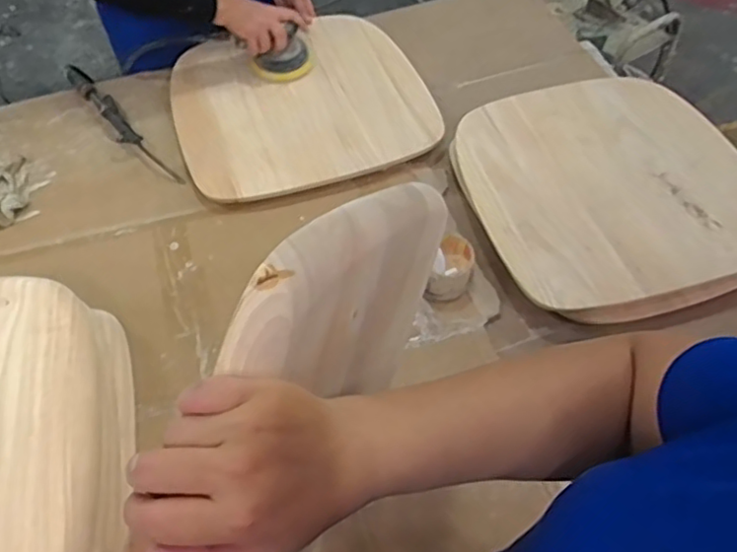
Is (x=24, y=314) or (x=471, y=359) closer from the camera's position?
(x=24, y=314)

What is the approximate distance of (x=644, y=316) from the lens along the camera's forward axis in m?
0.894

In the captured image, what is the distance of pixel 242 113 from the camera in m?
1.085

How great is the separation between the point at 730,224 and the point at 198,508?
2.939ft

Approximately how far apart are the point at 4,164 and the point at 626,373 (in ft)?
3.386

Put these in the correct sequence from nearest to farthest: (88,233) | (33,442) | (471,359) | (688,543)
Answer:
(688,543), (33,442), (471,359), (88,233)

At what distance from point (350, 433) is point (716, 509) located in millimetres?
170

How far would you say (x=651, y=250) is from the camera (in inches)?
35.99

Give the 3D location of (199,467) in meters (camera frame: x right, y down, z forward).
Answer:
(-0.079, 0.090, 0.294)

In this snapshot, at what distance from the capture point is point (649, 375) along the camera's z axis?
0.406 metres

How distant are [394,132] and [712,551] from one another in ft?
2.891

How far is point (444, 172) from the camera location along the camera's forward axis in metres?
1.024

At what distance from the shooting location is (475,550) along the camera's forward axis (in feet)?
2.416

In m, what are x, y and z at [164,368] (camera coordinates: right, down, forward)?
(-0.278, 0.125, 0.849)

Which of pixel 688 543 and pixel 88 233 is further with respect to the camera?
pixel 88 233

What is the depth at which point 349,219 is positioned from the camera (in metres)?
0.397

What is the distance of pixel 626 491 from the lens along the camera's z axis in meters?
0.324

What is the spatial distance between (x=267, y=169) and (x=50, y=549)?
0.614 meters

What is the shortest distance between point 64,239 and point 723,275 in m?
0.974

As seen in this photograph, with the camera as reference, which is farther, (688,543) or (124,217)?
(124,217)

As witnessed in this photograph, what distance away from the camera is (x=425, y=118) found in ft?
3.537

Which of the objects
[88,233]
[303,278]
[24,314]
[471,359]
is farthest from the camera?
[88,233]

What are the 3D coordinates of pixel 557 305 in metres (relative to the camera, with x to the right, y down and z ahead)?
(0.253, 0.039, 0.862)
